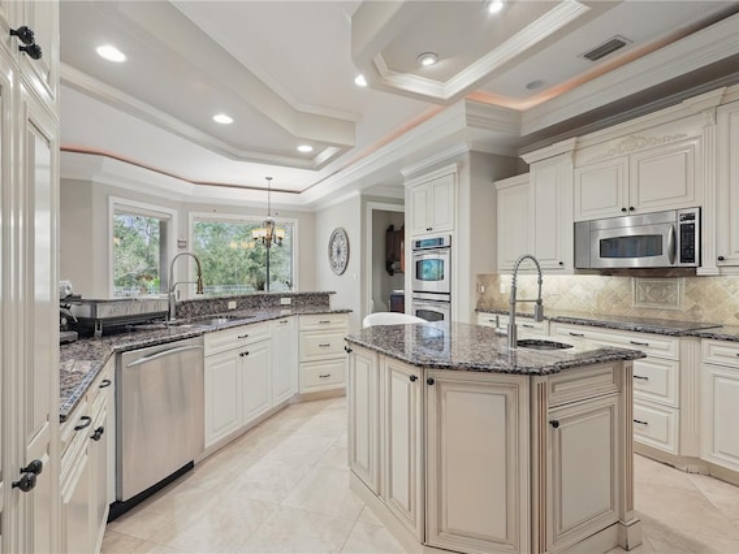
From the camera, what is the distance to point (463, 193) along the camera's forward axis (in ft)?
13.6

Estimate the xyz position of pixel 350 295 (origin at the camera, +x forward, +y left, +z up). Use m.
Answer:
(6.19, 0.31, -0.29)

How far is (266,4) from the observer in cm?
219

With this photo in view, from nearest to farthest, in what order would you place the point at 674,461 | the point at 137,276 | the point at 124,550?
the point at 124,550 < the point at 674,461 < the point at 137,276

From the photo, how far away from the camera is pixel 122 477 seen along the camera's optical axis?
6.86 ft

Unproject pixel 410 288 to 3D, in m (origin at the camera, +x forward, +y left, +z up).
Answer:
(4.89, -0.49, -0.14)

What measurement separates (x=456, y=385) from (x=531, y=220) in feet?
8.69

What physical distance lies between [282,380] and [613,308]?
312 cm

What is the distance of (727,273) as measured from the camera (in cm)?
266

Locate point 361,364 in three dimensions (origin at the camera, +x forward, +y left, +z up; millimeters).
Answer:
(2310, 54, -510)

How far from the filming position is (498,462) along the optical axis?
5.60 feet

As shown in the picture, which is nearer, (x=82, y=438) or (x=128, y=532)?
(x=82, y=438)

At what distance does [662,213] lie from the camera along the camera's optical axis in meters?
2.98

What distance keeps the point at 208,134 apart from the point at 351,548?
3.32 metres

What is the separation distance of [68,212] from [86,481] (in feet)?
14.8

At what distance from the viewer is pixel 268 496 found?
2377 millimetres

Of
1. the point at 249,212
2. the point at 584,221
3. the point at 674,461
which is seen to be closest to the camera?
the point at 674,461

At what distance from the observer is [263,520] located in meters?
2.14

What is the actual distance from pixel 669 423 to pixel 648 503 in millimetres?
666

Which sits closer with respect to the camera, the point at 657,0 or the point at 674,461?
the point at 657,0

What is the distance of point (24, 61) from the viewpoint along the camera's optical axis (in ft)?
2.78

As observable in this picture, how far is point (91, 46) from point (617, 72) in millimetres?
3475
